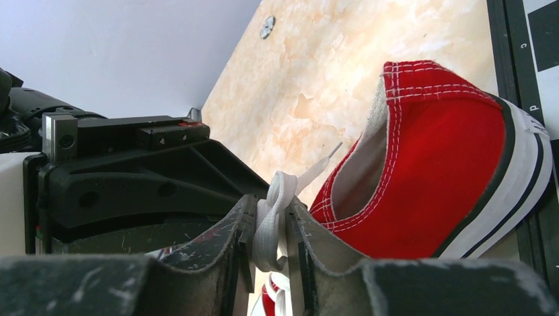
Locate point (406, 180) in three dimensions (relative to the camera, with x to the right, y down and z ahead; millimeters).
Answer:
(57, 10, 130)

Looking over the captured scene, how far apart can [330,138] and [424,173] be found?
0.16m

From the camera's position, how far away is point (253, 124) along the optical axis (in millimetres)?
428

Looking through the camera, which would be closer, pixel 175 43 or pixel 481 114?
pixel 481 114

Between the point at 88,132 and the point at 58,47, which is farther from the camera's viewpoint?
the point at 58,47

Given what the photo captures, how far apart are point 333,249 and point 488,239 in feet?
0.30

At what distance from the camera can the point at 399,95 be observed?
11.5 centimetres

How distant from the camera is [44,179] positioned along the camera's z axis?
11.2 cm

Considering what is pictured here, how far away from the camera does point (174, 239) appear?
0.15m

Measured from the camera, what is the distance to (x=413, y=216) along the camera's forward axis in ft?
0.43

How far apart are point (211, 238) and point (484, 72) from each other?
0.625 feet

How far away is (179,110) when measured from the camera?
2.419 feet

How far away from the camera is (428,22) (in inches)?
8.86

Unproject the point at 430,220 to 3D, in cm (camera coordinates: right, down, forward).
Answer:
(6.6, 2.7, 12.6)

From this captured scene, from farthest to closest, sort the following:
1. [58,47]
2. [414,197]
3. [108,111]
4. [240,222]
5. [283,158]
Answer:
1. [108,111]
2. [58,47]
3. [283,158]
4. [414,197]
5. [240,222]

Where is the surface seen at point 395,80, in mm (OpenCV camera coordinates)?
(46, -31, 115)

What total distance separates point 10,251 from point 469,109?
0.19 m

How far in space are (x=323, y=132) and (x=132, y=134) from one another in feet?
0.61

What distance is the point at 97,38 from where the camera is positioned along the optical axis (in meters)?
0.58

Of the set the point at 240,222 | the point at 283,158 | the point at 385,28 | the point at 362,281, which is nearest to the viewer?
the point at 362,281

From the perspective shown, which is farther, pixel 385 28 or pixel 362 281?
pixel 385 28

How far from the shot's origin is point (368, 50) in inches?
10.68

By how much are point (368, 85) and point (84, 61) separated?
0.62 m
